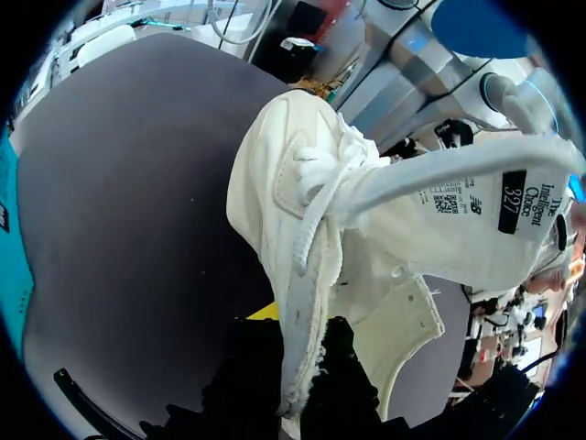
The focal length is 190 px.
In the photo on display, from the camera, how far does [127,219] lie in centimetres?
16.6

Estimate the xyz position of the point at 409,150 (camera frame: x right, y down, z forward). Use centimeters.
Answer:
(131.4, -81.7, 174.8)

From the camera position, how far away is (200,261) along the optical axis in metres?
0.19

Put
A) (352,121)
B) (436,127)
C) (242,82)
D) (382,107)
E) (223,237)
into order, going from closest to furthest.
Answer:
(223,237)
(242,82)
(382,107)
(352,121)
(436,127)

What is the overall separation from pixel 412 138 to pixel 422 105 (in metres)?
1.72

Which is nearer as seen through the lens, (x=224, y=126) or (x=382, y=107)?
(x=224, y=126)

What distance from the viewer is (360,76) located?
1.796 feet

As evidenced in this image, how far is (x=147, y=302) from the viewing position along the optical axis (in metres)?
0.15

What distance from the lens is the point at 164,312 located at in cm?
15.4

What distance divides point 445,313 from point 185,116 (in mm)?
734

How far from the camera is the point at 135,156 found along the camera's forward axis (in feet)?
0.63

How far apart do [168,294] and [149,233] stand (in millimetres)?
71

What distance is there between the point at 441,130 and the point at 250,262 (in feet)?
7.97

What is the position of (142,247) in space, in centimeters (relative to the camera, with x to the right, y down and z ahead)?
(-16.4, 2.6, 16.6)

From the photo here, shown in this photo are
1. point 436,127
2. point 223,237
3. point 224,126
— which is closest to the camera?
point 223,237

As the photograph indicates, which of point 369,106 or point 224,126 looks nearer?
point 224,126

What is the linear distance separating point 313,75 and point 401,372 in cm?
279.2

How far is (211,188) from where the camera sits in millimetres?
228

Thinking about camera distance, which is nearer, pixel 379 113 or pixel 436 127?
pixel 379 113

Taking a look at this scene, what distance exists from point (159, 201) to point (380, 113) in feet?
2.31

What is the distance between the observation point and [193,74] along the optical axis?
292 millimetres

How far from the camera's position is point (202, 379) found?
5.50 inches

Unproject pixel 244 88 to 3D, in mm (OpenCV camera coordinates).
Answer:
(-99, -292, 333)
